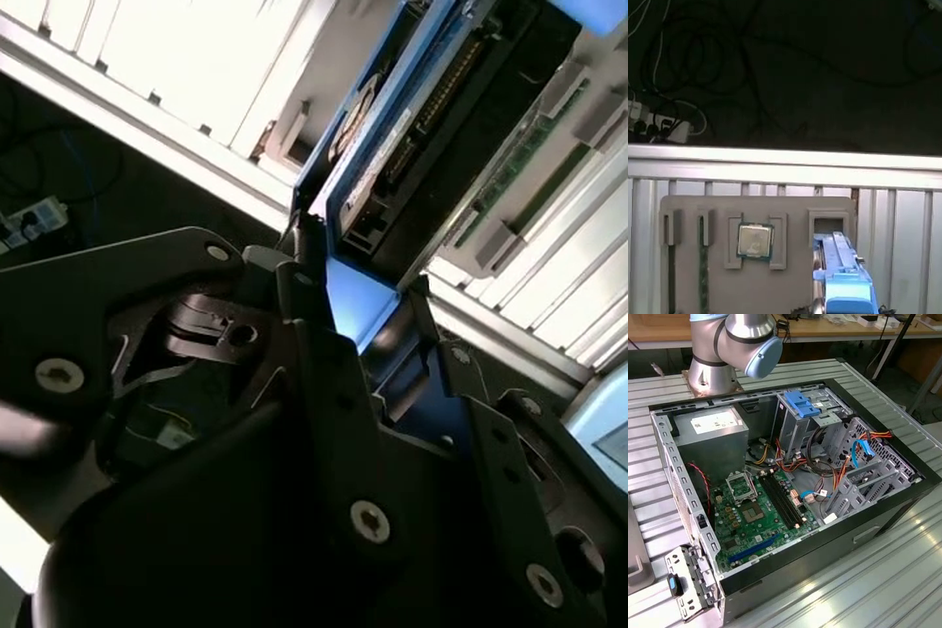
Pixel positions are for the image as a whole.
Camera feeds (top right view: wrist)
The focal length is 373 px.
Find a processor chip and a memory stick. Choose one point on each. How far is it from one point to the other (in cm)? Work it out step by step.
Processor chip: pixel (754, 240), depth ≈ 38.2 cm
Memory stick: pixel (702, 280), depth ≈ 37.8 cm
Offset in the image plane ≈ 6.6 cm
Depth offset = 38.2 - 37.8 = 0.4 cm
Total distance = √(offset in the image plane² + depth offset²) = √(6.6² + 0.4²) = 6.6 cm
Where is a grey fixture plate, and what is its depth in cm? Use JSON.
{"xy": [758, 285], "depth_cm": 39.4}
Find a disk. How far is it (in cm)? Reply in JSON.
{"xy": [836, 249], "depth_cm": 19.9}
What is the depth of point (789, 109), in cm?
121.2
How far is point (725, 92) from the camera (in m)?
1.218
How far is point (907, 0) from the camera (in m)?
1.185
